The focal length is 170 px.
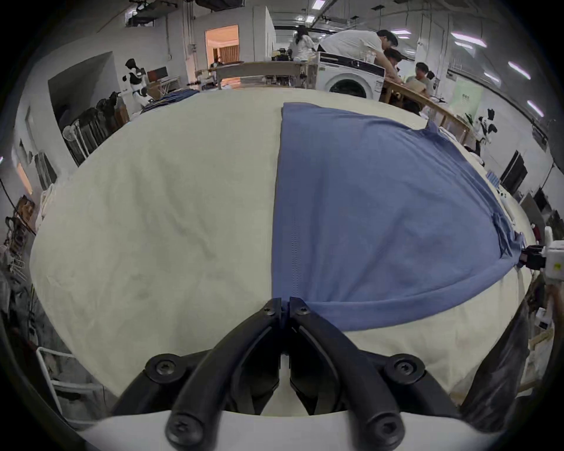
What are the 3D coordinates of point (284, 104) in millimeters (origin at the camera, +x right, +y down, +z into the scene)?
(7, -304, 347)

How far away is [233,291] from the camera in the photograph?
12.1 cm

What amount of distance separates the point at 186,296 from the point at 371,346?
161 millimetres

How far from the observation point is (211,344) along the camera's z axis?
97 millimetres

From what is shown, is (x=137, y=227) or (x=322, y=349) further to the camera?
(x=137, y=227)

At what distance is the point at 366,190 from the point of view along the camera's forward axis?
0.19 meters

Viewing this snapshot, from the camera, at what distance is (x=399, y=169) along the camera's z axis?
0.22m

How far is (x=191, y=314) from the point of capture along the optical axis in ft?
0.35

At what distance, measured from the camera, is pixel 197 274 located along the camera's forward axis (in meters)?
0.12

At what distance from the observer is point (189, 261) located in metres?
0.12

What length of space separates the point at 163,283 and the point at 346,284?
0.17 metres

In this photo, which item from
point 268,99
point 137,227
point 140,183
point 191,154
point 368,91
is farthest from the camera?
point 368,91

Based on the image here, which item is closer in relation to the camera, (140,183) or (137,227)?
(137,227)

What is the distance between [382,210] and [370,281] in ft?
0.27

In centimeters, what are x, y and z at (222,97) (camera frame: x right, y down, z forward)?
(-23.4, -50.6, 50.0)

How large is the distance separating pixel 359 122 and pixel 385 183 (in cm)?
21.1

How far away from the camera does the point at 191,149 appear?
22.6cm

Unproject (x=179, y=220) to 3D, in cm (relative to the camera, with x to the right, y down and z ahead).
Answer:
(-10.2, -0.6, 14.7)

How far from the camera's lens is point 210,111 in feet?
1.19

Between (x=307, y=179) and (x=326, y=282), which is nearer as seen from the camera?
(x=326, y=282)

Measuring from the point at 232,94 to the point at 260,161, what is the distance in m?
0.59

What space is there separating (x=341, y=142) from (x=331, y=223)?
16.0 centimetres

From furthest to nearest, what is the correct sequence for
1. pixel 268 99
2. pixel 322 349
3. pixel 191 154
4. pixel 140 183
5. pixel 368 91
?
1. pixel 368 91
2. pixel 268 99
3. pixel 191 154
4. pixel 140 183
5. pixel 322 349
